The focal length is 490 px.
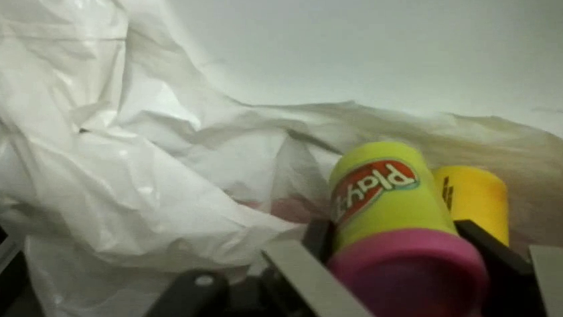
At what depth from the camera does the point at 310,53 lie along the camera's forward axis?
19.8 centimetres

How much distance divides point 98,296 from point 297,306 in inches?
6.92

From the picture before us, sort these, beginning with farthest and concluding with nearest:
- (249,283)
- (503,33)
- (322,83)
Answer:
(322,83) → (503,33) → (249,283)

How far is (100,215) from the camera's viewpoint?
192mm

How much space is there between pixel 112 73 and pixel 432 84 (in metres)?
0.13

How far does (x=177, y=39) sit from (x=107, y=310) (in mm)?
139

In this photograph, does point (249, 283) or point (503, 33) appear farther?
point (503, 33)

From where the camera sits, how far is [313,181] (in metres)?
0.23

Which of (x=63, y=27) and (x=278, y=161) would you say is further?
(x=278, y=161)

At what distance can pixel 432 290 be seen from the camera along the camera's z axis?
13.3 cm

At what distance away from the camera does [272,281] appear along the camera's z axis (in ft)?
0.39

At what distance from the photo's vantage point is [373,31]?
0.18 meters

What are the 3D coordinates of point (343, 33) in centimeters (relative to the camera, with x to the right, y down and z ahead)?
(2.4, -4.7, 18.8)

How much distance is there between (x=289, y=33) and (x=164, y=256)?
0.10m

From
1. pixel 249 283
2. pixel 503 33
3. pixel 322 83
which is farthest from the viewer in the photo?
pixel 322 83

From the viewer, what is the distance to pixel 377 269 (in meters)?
0.13

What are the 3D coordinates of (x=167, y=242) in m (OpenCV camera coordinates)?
(-0.045, 0.033, 0.194)

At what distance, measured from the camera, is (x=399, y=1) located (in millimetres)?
173

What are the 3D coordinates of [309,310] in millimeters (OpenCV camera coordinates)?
(6, 30, 96)

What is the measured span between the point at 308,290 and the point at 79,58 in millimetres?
138

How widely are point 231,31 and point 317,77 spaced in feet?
0.13

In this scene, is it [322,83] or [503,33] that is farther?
[322,83]

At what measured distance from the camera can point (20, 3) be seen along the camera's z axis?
18.0cm
